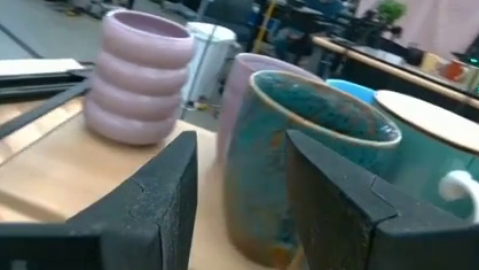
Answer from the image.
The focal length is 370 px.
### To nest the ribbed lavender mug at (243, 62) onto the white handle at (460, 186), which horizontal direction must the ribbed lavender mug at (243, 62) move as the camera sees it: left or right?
Right

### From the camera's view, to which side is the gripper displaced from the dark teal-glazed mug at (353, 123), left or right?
Left

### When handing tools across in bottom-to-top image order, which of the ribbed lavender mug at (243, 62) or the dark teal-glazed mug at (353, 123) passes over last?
The ribbed lavender mug

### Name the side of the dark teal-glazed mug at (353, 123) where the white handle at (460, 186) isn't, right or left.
Left

